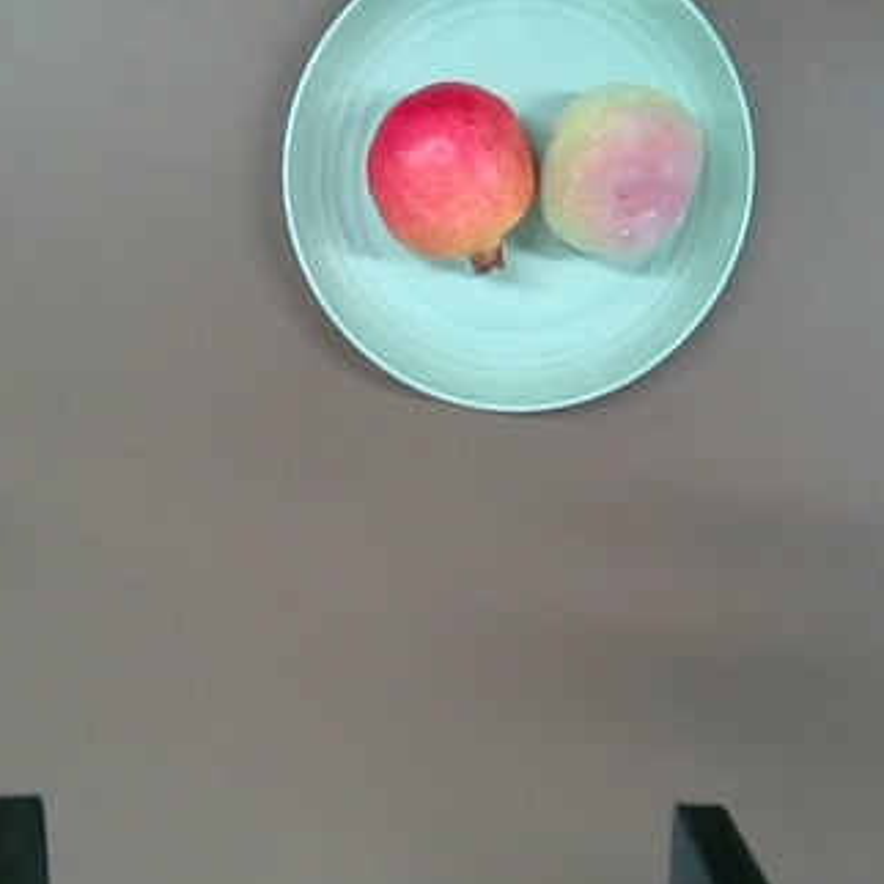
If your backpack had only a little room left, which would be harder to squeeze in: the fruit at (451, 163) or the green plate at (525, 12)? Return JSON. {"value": "the green plate"}
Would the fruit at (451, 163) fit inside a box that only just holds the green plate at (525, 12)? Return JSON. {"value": "yes"}
